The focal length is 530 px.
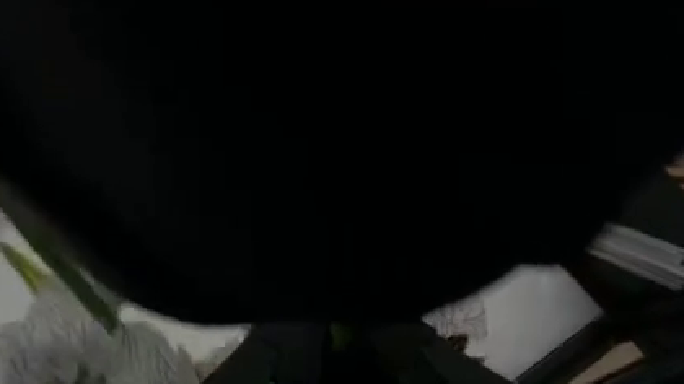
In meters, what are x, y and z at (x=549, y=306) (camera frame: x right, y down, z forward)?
(0.157, 0.088, 0.422)

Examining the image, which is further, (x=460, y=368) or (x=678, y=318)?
(x=678, y=318)

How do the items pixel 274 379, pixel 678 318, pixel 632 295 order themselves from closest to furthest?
pixel 274 379
pixel 678 318
pixel 632 295

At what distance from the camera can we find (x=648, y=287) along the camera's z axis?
0.369m

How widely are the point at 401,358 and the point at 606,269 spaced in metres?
0.384

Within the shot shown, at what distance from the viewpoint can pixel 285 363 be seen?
0.065 meters

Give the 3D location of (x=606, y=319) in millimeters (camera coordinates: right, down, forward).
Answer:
(196, 96, 416)

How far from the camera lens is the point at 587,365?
39.8cm

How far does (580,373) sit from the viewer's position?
39.6cm

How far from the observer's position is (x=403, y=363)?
67 mm

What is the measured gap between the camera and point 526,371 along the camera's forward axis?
1.324 ft

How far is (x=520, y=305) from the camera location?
1.383ft

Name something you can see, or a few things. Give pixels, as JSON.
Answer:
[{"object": "green stem", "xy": [56, 270]}]

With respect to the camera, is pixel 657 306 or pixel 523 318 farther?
pixel 523 318

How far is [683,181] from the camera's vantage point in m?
1.351

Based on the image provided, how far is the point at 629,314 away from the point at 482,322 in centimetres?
9.9

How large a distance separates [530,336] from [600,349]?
4.7 cm

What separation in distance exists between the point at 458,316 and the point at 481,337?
0.89 inches
